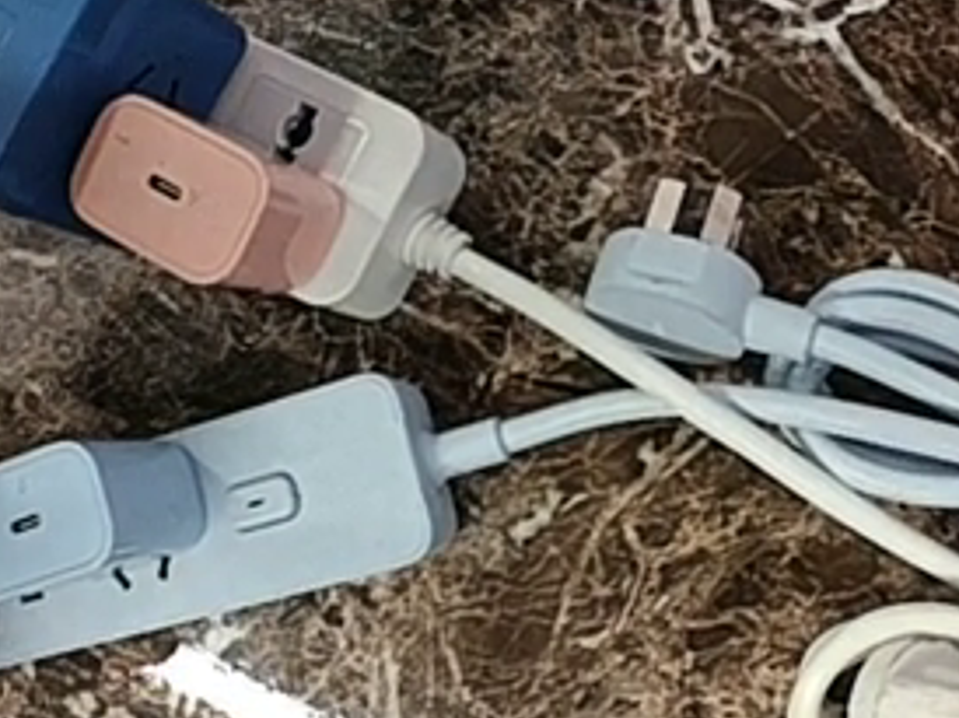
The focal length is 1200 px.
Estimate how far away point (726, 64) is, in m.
0.277
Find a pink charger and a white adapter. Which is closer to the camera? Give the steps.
Pink charger: at (169, 187), depth ~ 21.9 cm
White adapter: at (397, 169), depth ~ 25.7 cm
Compare the depths: 21.9 < 25.7
Answer: pink charger
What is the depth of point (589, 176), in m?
0.282
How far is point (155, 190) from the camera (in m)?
0.218
